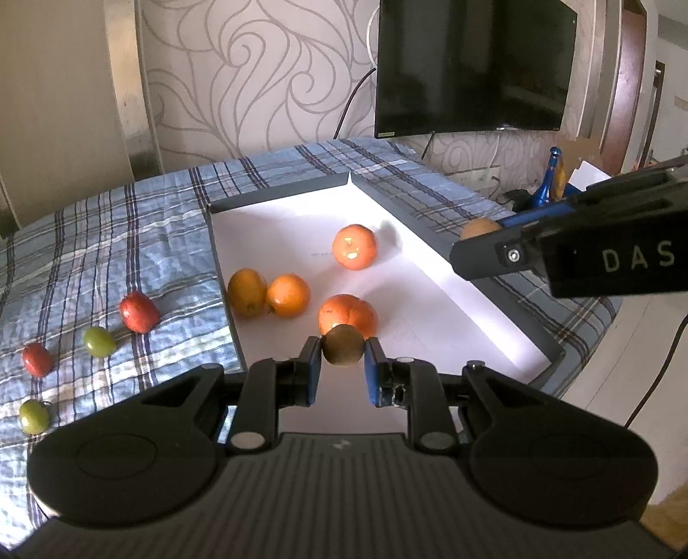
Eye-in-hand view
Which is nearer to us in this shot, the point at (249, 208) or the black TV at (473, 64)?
The point at (249, 208) is in front.
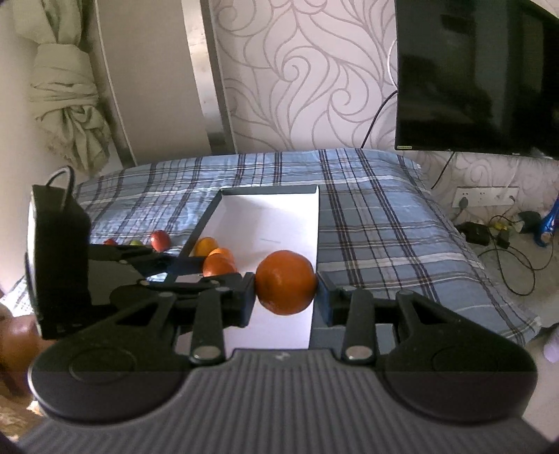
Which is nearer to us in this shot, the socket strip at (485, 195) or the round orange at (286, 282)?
The round orange is in front.
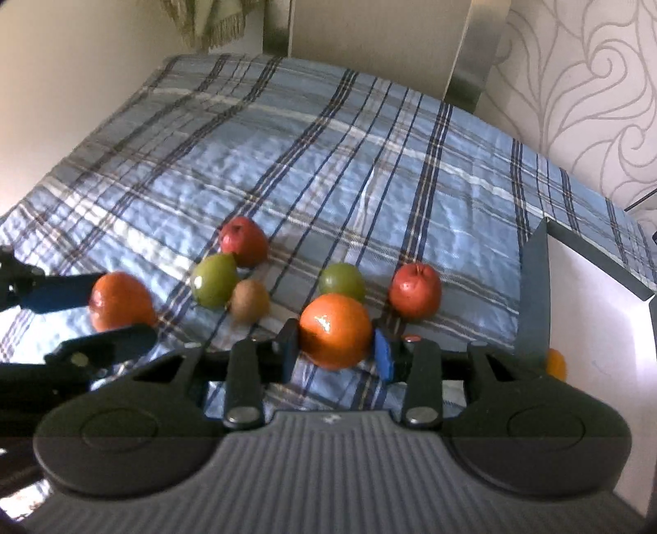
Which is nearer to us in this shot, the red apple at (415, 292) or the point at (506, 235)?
The red apple at (415, 292) is in front.
